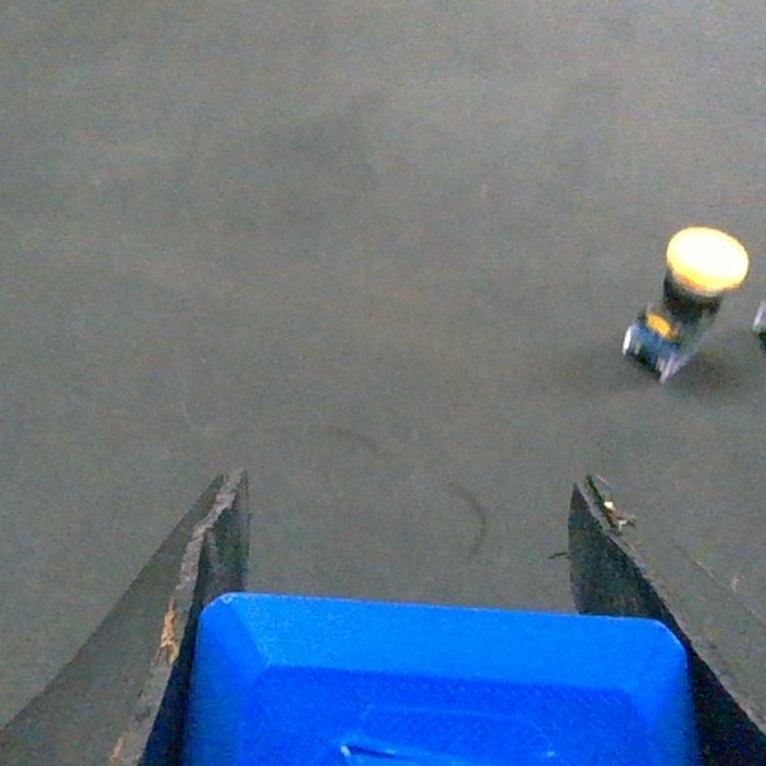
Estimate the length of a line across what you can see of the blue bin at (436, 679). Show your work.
True span ≈ 4.5 cm
Edge pixels: (193, 679), (686, 679)
Span in the image = 686 - 193 = 493 px
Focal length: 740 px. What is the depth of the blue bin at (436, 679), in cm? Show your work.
Distance = focal length * true span / span in the image = 740 * 4.5 / 493 = 6.8 cm
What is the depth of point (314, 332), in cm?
44.2
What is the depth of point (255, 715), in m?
0.062
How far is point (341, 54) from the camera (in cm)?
70.8
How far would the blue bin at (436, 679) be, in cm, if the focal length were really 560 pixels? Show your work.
Distance = focal length * true span / span in the image = 560 * 4.5 / 493 = 5.1 cm
